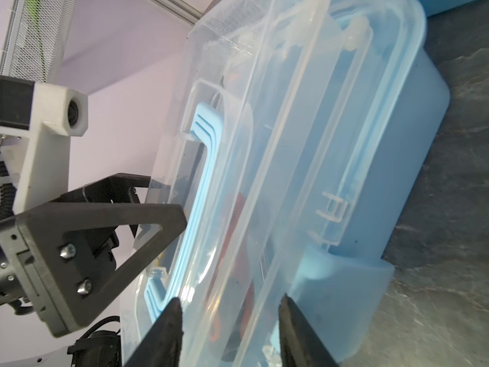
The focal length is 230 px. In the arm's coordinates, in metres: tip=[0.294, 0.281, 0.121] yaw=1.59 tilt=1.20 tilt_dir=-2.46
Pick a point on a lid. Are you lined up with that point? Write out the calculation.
Lid: pixel (298, 59)
Going straight down, the gripper lands at: (274, 309)
Gap right in the picture ≈ 0.050 m
Gap up in the picture ≈ 0.085 m
Picture right, in the arm's axes = (cos(yaw), sin(yaw)) = (cos(1.59), sin(1.59)) = (-0.019, 1.000)
Picture up, in the arm's axes = (-sin(yaw), cos(yaw)) = (-1.000, -0.019)
Move = gap right * picture right + gap up * picture up = 0.050 * (-0.019, 1.000) + 0.085 * (-1.000, -0.019) = (-0.086, 0.048) m
New position = tip + move = (0.294, 0.281) + (-0.086, 0.048) = (0.208, 0.329) m
Distance to move = sqrt((-0.086)^2 + 0.048^2) = 0.098 m
Lined up (within 0.02 m)? 0.098 >= 0.02, so no
